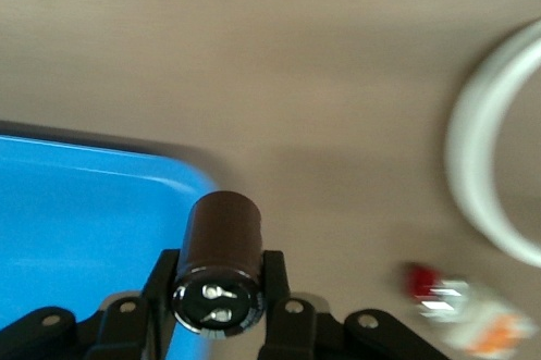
how long the capacitor in real life
Measure in cm. Number only. 5.1
